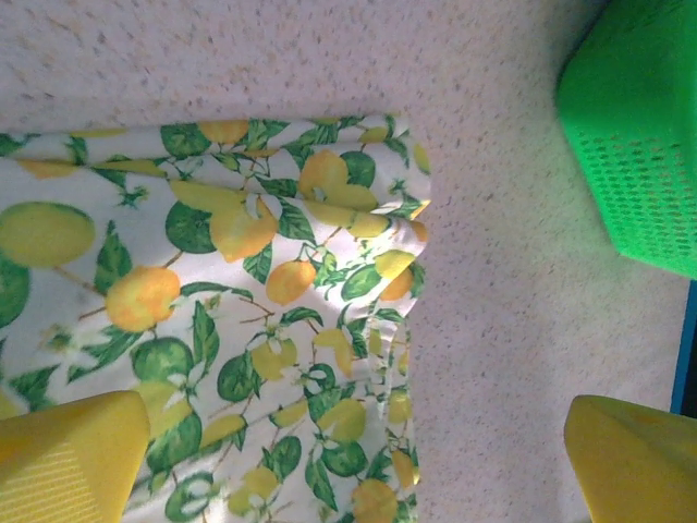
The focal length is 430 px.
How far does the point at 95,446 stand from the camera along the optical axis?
3.05 inches

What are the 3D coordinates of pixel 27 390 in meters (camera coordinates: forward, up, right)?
(0.123, -0.038, -0.094)

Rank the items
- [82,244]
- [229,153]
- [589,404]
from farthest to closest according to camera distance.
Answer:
[229,153] > [82,244] > [589,404]

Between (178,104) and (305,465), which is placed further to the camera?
(305,465)

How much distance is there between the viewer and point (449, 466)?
30.4 centimetres

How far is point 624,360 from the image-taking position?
0.444 m

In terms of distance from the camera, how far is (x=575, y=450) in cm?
9.0

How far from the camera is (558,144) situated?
31.3cm

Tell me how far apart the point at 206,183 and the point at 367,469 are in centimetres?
15.2

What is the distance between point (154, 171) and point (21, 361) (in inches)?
2.79

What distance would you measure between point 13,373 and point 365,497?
0.508 ft

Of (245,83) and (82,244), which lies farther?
(245,83)

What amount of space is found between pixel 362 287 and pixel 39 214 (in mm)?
123

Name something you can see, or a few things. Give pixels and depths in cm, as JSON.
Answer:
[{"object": "floral skirt", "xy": [240, 327], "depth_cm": 16.4}]

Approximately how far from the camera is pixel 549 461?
0.389 metres

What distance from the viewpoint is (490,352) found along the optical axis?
0.309 meters

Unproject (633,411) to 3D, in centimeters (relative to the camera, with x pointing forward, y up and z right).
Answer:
(8.1, -2.9, 5.5)

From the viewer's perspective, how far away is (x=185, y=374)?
15.1 cm
